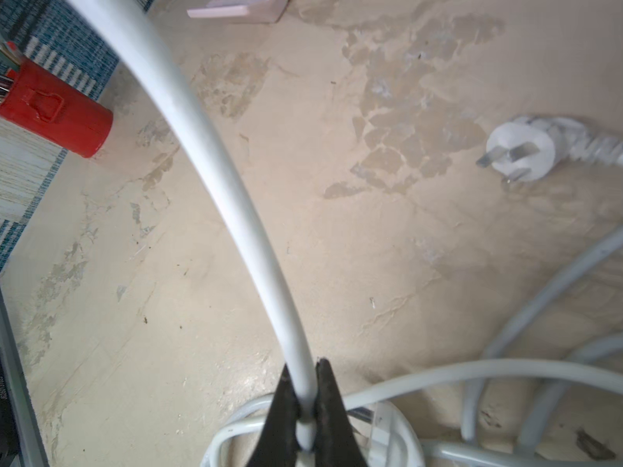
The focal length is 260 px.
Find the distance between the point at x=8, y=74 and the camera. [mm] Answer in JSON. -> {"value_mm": 343}
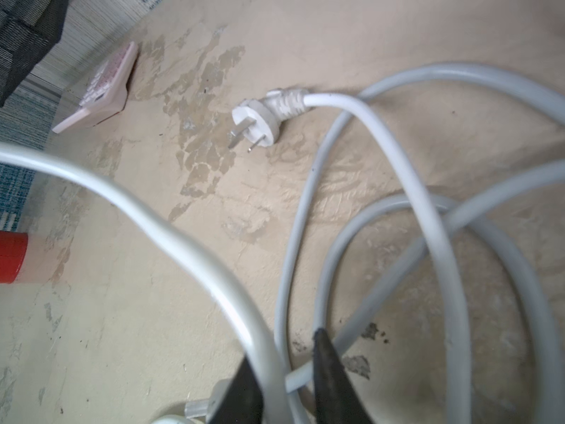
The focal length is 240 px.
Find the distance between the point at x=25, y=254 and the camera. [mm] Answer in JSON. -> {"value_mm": 459}
